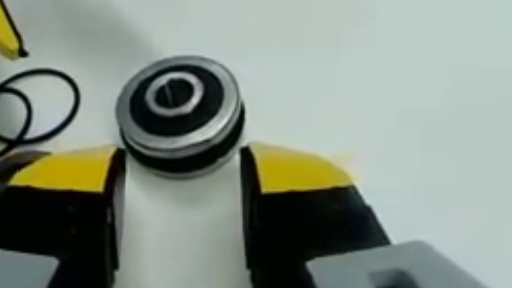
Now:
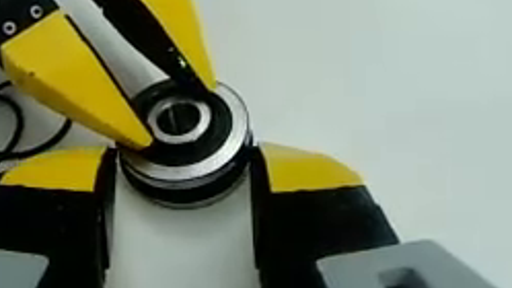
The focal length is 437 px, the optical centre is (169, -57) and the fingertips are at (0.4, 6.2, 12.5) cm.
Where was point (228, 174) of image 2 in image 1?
[220, 144]
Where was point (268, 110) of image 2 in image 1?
[260, 108]
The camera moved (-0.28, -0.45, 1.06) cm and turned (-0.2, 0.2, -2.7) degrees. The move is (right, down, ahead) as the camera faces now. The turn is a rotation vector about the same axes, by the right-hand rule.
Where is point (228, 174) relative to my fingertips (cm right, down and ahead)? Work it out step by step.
Same point in image 1: (220, 144)
Lens distortion: too large to triangulate
Depth by eye: about 11.6 cm
Right of the camera: about 1.7 cm
Down from the camera: about 6.9 cm
Offset = (right, down, depth) - fingertips = (1.7, 6.9, 11.6) - (0.4, 6.2, 12.5) = (1.3, 0.7, -0.9) cm
Is that point where the fingertips would close? yes
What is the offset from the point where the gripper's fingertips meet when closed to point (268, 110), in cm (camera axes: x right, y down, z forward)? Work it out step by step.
Same point in image 1: (260, 108)
Lens distortion: too large to triangulate
Depth by eye: about 14.7 cm
Right of the camera: about 3.6 cm
Down from the camera: about 6.0 cm
Offset = (right, down, depth) - fingertips = (3.6, 6.0, 14.7) - (0.4, 6.2, 12.5) = (3.2, -0.2, 2.2) cm
Is that point where the fingertips would close? no
